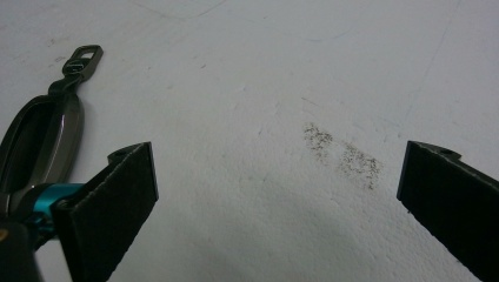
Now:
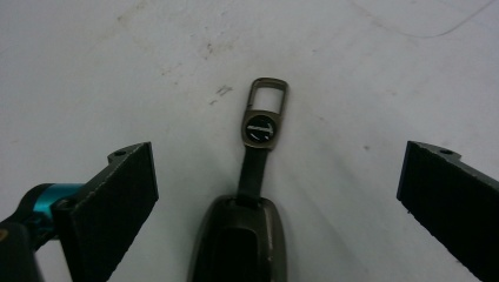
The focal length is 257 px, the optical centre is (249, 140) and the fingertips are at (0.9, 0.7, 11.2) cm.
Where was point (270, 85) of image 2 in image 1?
[89, 48]
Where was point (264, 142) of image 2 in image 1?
[77, 71]
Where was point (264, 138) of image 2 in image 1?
[78, 69]
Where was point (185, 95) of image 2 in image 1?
[30, 66]
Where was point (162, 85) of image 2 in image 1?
[13, 63]
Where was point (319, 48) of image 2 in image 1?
[127, 31]
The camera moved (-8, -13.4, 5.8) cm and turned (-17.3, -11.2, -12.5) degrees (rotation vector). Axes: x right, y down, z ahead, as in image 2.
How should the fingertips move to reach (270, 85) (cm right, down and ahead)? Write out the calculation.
Match in image 1: (89, 48)
Lens distortion: small
Without the rotation = (89, 48) rotated by (17.3, 11.2, 12.5) degrees = (163, -71)
Disparity in y = -71 - 85 = -156 px
Pixels from centre = -71 - 140 = -211 px
Depth = (focal length * move down - pixels from centre * move ahead) / disparity = (257 * (-13.4) - (-211) * 5.8) / (-156) = (-3443.8 - (-1223.8)) / (-156) = -2220 / (-156) = 14.2 cm
Right of the camera = (x - centre x) * depth / focal length = (270 - 249) * 14.2 / 257 = 1.2 cm
Down from the camera = (y - centre y) * depth / focal length = (85 - 140) * 14.2 / 257 = -3.0 cm
From the fingertips = (right, down, depth) - fingertips = (1.2, -3.0, 14.2) - (0.9, 0.7, 11.2) = (0.3, -3.7, 3.0) cm
Between the fingers? no
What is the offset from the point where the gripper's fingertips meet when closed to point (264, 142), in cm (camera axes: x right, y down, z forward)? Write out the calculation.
Match in image 1: (77, 71)
Lens distortion: small
Without the rotation = (77, 71) rotated by (17.3, 11.2, 12.5) degrees = (150, -43)
Disparity in y = -43 - 142 = -185 px
Pixels from centre = -43 - 140 = -183 px
Depth = (focal length * move down - pixels from centre * move ahead) / disparity = (257 * (-13.4) - (-183) * 5.8) / (-185) = (-3443.8 - (-1061.4)) / (-185) = -2382.4 / (-185) = 12.9 cm
Right of the camera = (x - centre x) * depth / focal length = (264 - 249) * 12.9 / 257 = 0.8 cm
Down from the camera = (y - centre y) * depth / focal length = (142 - 140) * 12.9 / 257 = 0.1 cm
From the fingertips = (right, down, depth) - fingertips = (0.8, 0.1, 12.9) - (0.9, 0.7, 11.2) = (-0.1, -0.6, 1.7) cm
Between the fingers? no
